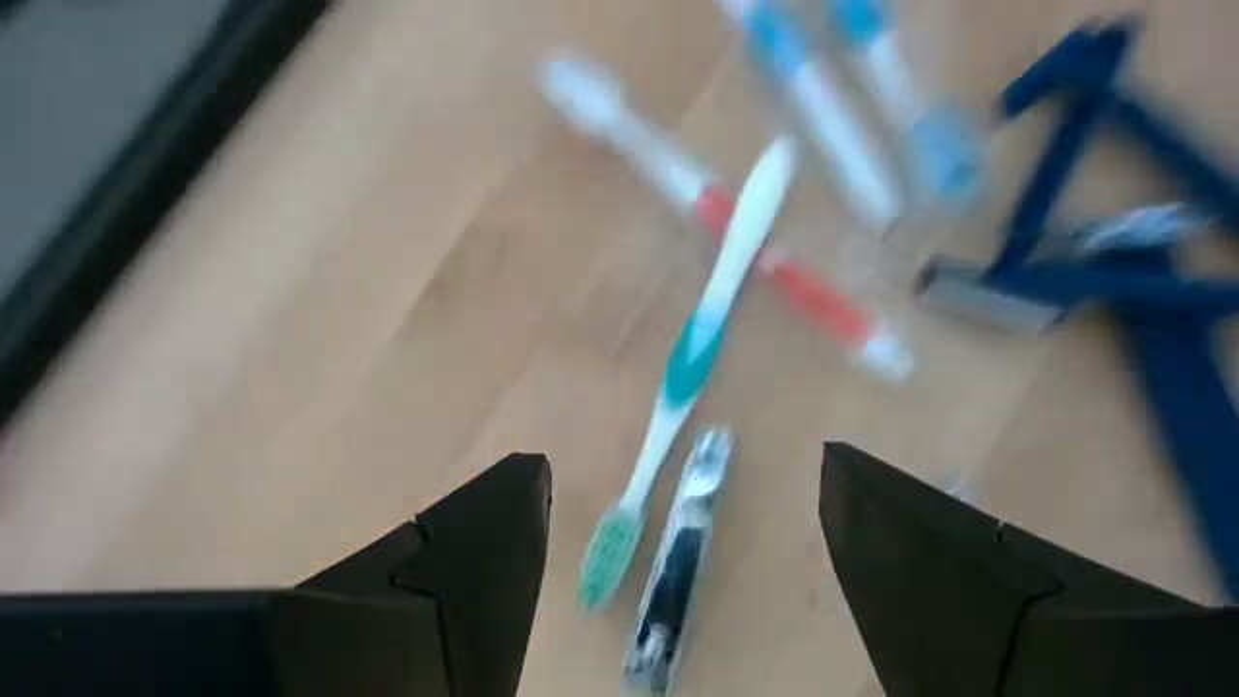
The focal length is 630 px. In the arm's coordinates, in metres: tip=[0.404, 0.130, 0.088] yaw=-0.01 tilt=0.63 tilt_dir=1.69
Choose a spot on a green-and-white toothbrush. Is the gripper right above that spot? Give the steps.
Green-and-white toothbrush: at (707, 332)
Spot straight below the gripper: (687, 493)
Error right in the picture ≈ 0.008 m
Error up in the picture ≈ 0.048 m
Picture right, in the arm's axes = (cos(yaw), sin(yaw)) = (cos(-0.01), sin(-0.01)) = (1.000, -0.010)
Picture up, in the arm's axes = (-sin(yaw), cos(yaw)) = (0.010, 1.000)
Move = error right * picture right + error up * picture up = 0.008 * (1.000, -0.010) + 0.048 * (0.010, 1.000) = (0.008, 0.048) m
Goal = tip + move = (0.404, 0.130) + (0.008, 0.048) = (0.412, 0.178) m
Length of the move = sqrt(0.008^2 + 0.048^2) = 0.049 m
Lined up (within 0.02 m)? 0.049 >= 0.02, so no
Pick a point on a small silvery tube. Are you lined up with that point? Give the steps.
Small silvery tube: at (674, 562)
Spot straight below the gripper: (687, 493)
Error right in the picture ≈ -0.005 m
Error up in the picture ≈ -0.019 m
Picture right, in the arm's axes = (cos(yaw), sin(yaw)) = (cos(-0.01), sin(-0.01)) = (1.000, -0.010)
Picture up, in the arm's axes = (-sin(yaw), cos(yaw)) = (0.010, 1.000)
Move = error right * picture right + error up * picture up = -0.005 * (1.000, -0.010) + (-0.019) * (0.010, 1.000) = (-0.005, -0.019) m
Goal = tip + move = (0.404, 0.130) + (-0.005, -0.019) = (0.399, 0.111) m
Length of the move = sqrt((-0.005)^2 + (-0.019)^2) = 0.01965 m
Lined up (within 0.02 m)? 0.01965 < 0.02, so yes
